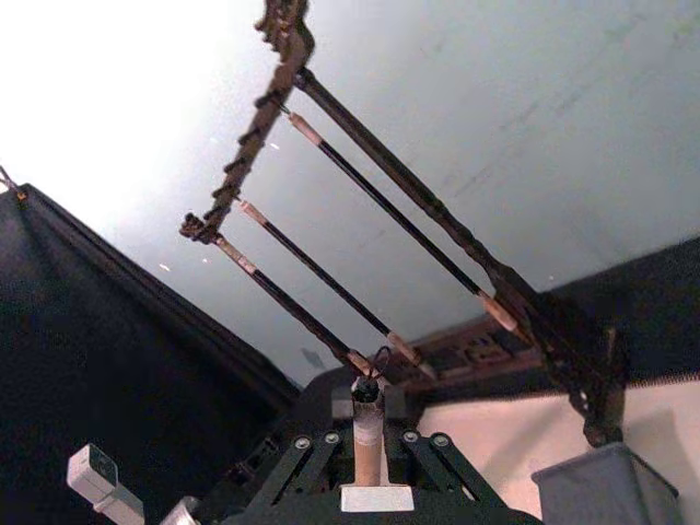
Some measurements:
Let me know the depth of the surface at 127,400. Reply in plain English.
I'd say 98.5 centimeters.
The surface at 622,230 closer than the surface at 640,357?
Nope
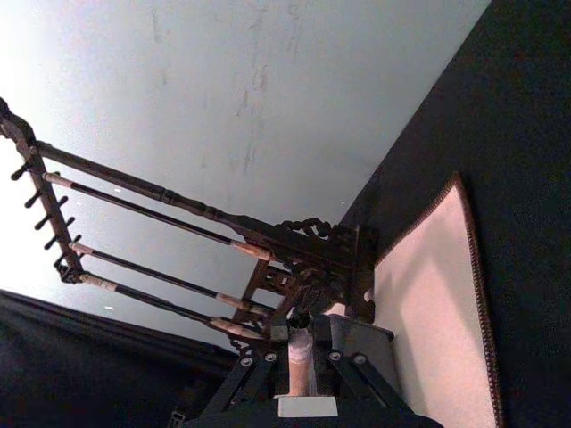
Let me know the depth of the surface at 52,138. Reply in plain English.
I'd say 52.6 centimeters.
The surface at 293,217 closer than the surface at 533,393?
Nope
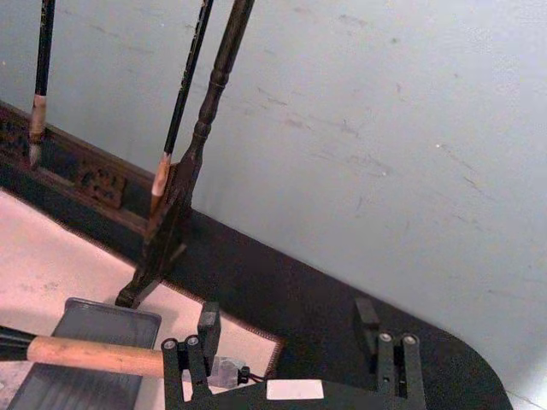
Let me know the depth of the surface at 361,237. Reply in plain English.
I'd say 43.2 centimeters.
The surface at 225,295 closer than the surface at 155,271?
Nope
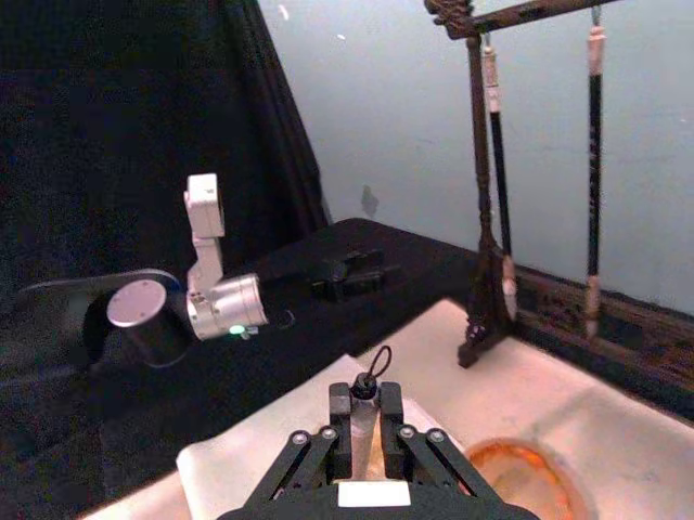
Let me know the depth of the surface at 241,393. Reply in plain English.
I'd say 54.3 centimeters.
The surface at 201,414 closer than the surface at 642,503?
Nope
